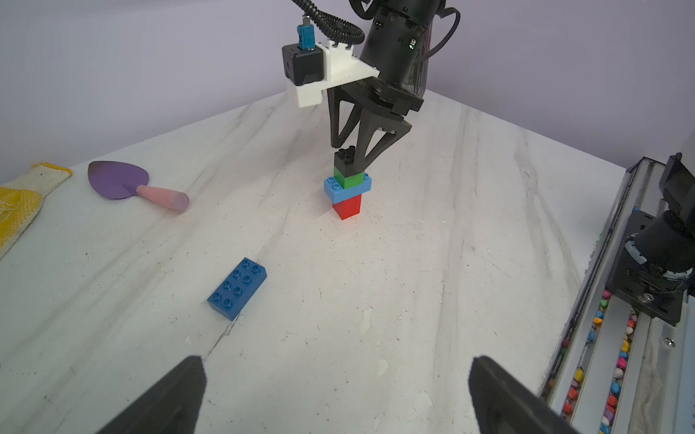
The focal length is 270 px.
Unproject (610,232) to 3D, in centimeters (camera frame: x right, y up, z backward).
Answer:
(42.3, -2.3, -44.2)

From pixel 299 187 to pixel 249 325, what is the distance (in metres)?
0.23

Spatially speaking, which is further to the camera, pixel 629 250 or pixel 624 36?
pixel 624 36

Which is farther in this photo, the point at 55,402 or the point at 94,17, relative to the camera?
the point at 94,17

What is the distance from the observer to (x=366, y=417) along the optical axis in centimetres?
25.5

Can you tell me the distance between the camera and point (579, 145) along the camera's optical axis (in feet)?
2.17

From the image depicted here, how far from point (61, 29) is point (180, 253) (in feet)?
1.26

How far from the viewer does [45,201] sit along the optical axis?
40.8 cm

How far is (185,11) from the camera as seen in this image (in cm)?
50.6

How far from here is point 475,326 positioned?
0.32 metres

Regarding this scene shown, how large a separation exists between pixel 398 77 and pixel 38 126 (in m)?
0.58

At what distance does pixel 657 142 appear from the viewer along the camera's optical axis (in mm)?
577

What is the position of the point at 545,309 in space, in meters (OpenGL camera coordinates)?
(0.248, -0.109, -0.342)

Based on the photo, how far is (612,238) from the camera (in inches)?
16.91

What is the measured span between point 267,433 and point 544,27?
0.84 metres

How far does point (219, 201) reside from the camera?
43.1cm

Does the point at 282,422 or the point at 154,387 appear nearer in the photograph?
the point at 154,387

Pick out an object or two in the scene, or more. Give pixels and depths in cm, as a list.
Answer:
- black brick [344,160]: 35.8 cm
- light blue bar [339,191]: 37.6 cm
